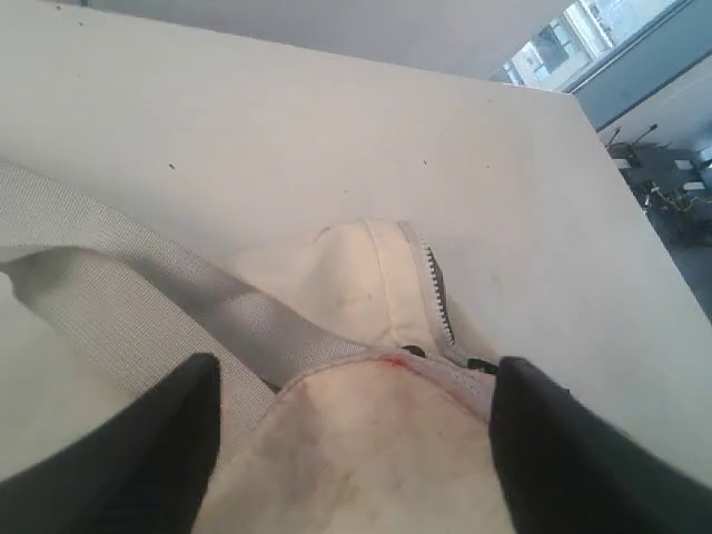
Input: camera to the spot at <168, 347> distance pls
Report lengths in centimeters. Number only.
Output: 25.8
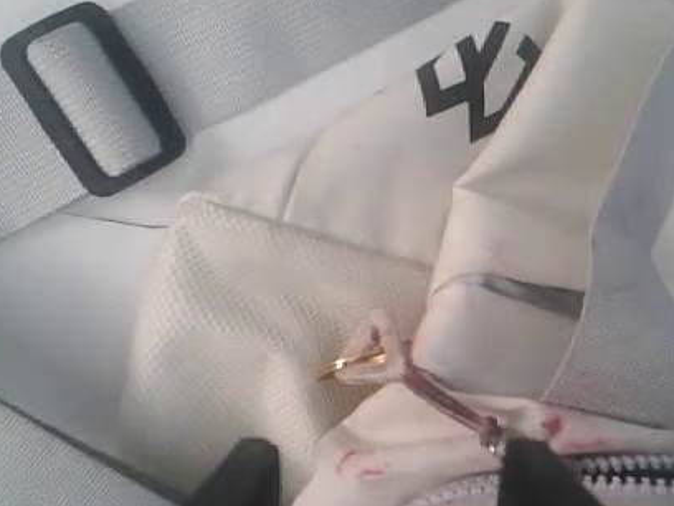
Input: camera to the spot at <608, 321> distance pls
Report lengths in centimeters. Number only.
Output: 19.4
